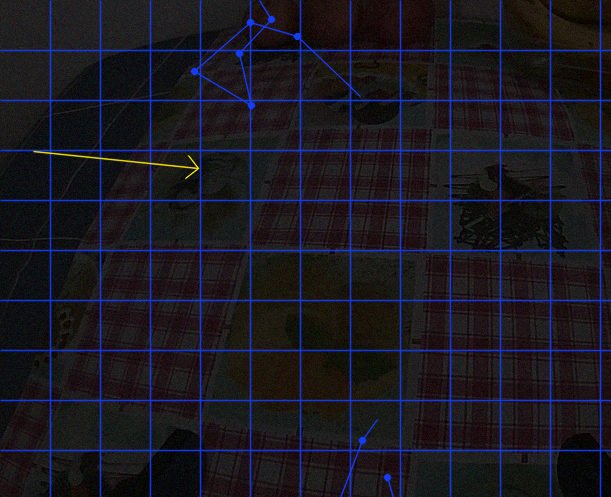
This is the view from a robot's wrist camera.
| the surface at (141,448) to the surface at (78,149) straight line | 36.8 centimetres |
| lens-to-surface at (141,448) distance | 22.5 centimetres |
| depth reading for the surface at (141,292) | 29.4 centimetres |
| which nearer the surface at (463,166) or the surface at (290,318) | The surface at (290,318) |
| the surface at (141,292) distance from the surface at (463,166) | 25.5 centimetres |
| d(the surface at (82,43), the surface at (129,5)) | 13.2 centimetres |
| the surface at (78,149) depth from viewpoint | 44.6 centimetres |
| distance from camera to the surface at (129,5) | 54.3 centimetres |
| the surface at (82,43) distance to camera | 60.5 centimetres |
